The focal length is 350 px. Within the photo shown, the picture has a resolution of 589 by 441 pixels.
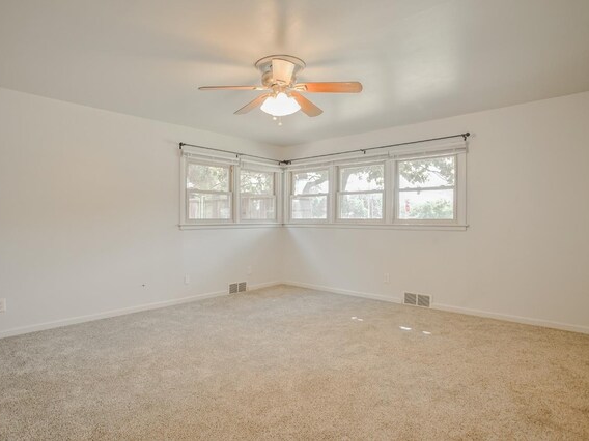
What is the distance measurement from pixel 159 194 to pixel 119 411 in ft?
9.67

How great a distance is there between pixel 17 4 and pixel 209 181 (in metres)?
3.21

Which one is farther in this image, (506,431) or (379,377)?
(379,377)

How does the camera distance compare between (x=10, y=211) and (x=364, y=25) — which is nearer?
(x=364, y=25)

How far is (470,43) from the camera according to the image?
8.21 feet

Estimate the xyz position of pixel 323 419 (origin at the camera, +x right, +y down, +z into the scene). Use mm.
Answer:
(158, 1117, 1950)

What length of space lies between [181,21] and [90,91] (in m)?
1.75

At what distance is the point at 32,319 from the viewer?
11.2ft

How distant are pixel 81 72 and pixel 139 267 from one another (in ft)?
7.49

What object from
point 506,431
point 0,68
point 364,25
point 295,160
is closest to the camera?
point 506,431

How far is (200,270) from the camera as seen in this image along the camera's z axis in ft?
16.0

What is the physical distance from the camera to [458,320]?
12.9ft

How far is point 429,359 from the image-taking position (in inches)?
111

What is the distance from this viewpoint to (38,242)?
3454 millimetres

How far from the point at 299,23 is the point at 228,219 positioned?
3525mm

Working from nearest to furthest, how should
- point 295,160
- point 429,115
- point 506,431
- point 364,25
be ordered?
point 506,431 → point 364,25 → point 429,115 → point 295,160

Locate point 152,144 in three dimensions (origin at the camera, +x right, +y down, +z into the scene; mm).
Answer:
(-1808, -973, 4371)

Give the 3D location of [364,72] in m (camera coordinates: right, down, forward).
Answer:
(0.59, -1.26, 2.98)

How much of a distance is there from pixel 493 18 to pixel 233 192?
12.9ft

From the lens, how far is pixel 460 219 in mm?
4281

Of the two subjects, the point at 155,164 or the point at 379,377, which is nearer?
the point at 379,377

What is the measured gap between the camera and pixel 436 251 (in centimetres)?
447

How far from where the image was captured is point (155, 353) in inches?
113
